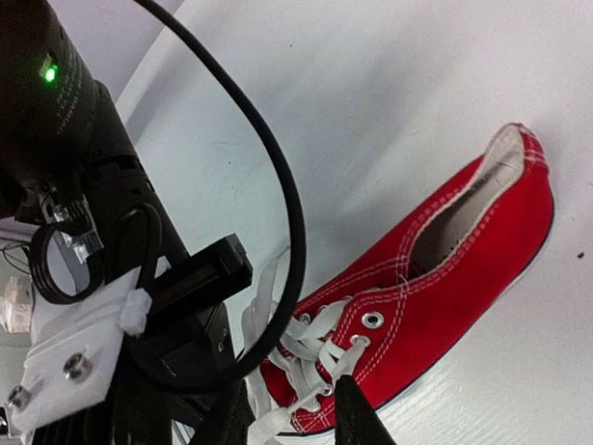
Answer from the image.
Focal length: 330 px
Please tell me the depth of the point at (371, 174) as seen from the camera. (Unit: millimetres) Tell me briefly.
227mm, roughly.
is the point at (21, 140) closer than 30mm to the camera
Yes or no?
no
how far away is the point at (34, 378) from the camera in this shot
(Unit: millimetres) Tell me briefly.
Around 61mm.
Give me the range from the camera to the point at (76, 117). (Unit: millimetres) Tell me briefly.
Around 91mm.
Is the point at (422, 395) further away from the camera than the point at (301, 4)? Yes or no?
no
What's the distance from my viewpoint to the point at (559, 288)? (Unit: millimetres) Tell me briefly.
Estimated at 145mm.
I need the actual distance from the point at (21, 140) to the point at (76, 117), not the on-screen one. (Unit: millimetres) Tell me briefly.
Roughly 24mm in a straight line.
